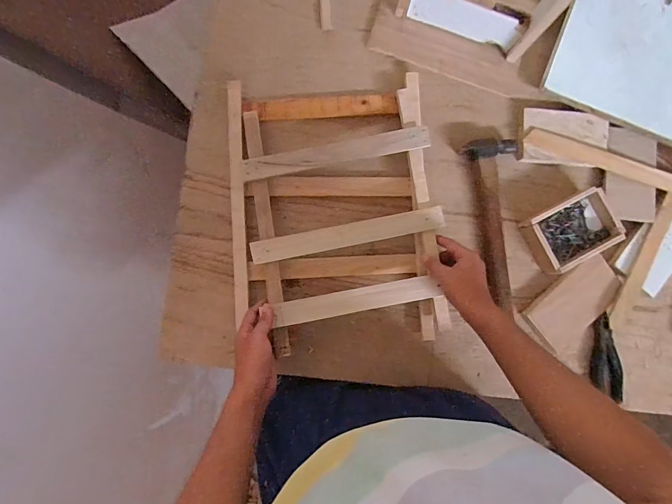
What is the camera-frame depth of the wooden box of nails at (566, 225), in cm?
60.5
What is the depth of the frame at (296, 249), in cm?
59.6
